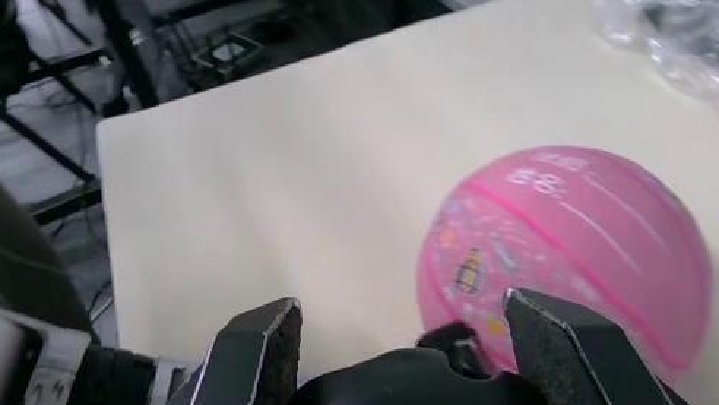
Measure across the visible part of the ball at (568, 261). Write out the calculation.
True span ≈ 16.1 cm
Edges: (422, 250), (711, 272)
Span in pixels = sqrt((711 - 422)^2 + (272 - 250)^2) = 290 px
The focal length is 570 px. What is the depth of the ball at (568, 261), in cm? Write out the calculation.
Depth = focal length * true span / span in pixels = 570 * 16.1 / 290 = 31.6 cm
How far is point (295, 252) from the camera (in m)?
0.545
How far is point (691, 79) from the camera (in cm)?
60.1
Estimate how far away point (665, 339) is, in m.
0.298
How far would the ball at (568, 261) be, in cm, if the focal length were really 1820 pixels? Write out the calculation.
Depth = focal length * true span / span in pixels = 1820 * 16.1 / 290 = 101.0 cm
